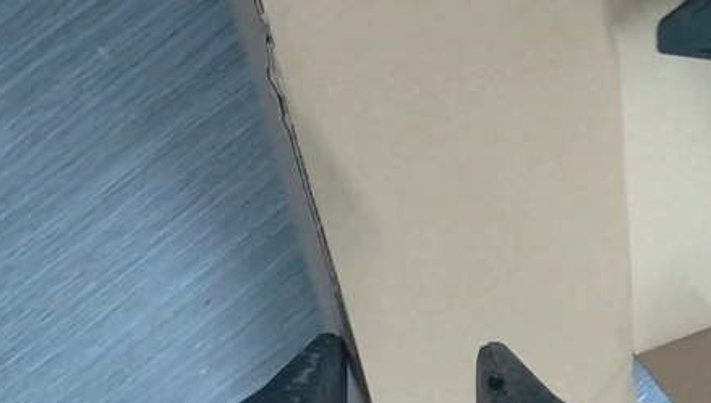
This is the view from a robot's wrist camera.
The spot at pixel <38, 2> from the cardboard seen at <447, 114>, distance (cm)? Answer in a sentence.
From the spot at pixel <38, 2> to the cardboard seen at <447, 114> it is 14 centimetres.
The spot at pixel <637, 191> from the spot at pixel <203, 78>, distance (cm)? Answer in a sentence.
From the spot at pixel <637, 191> to the spot at pixel <203, 78> it is 20 centimetres.
The spot at pixel <504, 144> from the spot at pixel <614, 240>, distance (cm)? Answer in a sentence.
From the spot at pixel <504, 144> to the spot at pixel <614, 240> it is 8 centimetres.
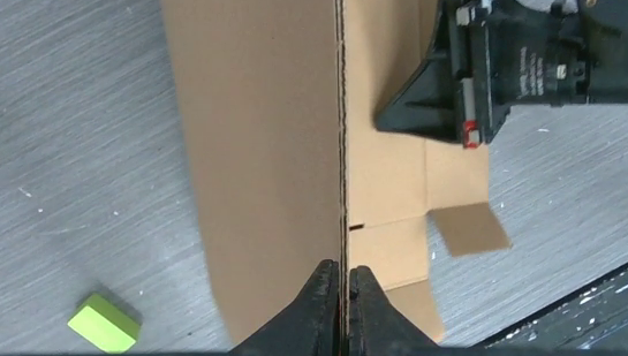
The spot at pixel <73, 258> from the spot at pixel <394, 175>, distance (cm)? Answer in a sentence.
From the spot at pixel <73, 258> to the spot at pixel <394, 175> it is 28 centimetres.
The spot at pixel <305, 335> from the spot at pixel <104, 266>, distance (cm)? Answer in a sentence.
From the spot at pixel <305, 335> to the spot at pixel <104, 266> it is 38 centimetres.
The spot at pixel <557, 5> from the spot at pixel <490, 334>, distance (cm)? Answer in a sentence.
From the spot at pixel <557, 5> to the spot at pixel <490, 334> it is 33 centimetres.
